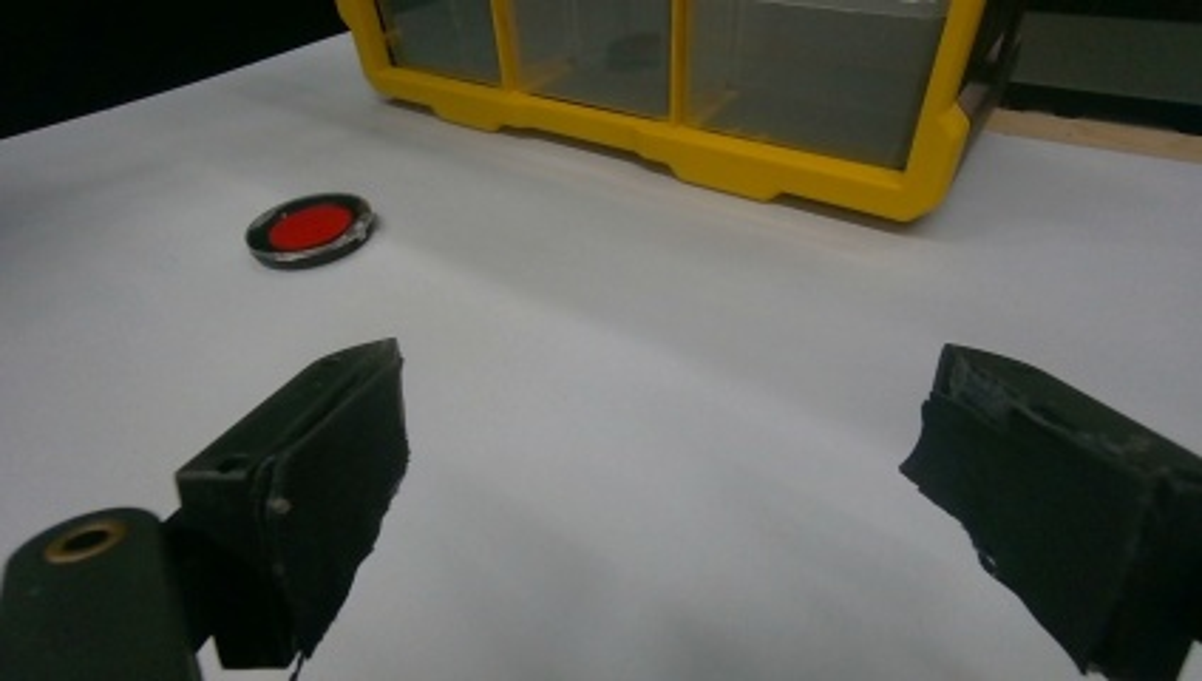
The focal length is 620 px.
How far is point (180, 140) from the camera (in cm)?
43.0
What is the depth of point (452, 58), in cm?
40.2
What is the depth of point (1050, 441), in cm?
6.9
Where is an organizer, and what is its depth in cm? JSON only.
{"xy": [815, 100], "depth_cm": 28.1}
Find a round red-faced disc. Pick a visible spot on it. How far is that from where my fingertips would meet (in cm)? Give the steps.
Where the fingertips would meet: at (649, 375), depth ≈ 11.2 cm
Round red-faced disc: at (316, 228), depth ≈ 30.5 cm
Forward = object depth - fingertip depth = 30.5 - 11.2 = 19.3 cm
Right of the fingertips ≈ -15.0 cm
Down from the fingertips ≈ -6.2 cm
Total distance = √(forward² + right² + down²) = √(19.3² + (-15.0)² + (-6.2)²) = 25.2 cm
